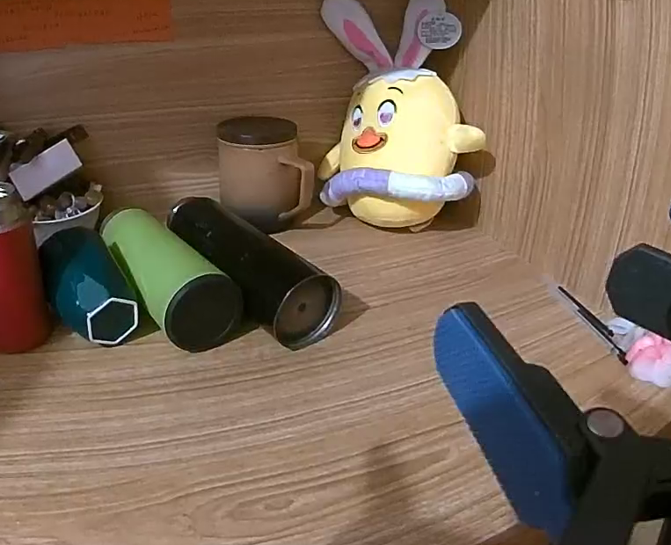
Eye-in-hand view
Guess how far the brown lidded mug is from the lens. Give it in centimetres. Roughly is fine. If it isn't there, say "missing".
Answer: around 56 centimetres
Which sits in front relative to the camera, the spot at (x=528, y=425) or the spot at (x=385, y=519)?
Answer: the spot at (x=528, y=425)
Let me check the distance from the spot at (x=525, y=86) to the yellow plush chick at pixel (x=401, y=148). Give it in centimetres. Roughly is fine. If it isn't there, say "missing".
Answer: around 15 centimetres
